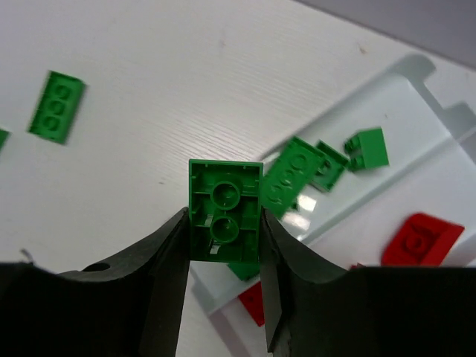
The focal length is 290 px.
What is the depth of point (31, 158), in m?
0.28
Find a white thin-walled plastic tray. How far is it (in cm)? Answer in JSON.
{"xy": [346, 223], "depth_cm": 25.7}
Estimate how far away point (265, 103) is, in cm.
27.4
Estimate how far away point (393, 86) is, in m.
0.26
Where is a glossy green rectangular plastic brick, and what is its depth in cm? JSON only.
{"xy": [293, 170], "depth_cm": 23.0}
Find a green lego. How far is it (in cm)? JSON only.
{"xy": [225, 187], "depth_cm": 13.7}
